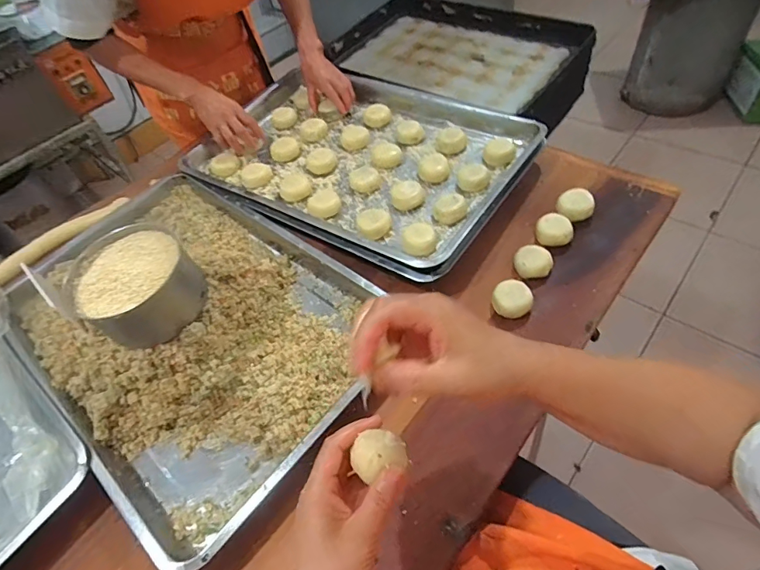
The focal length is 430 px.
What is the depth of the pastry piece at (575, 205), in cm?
68.8
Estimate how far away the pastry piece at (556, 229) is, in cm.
66.6
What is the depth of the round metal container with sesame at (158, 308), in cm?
54.4
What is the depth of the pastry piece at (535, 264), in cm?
64.0
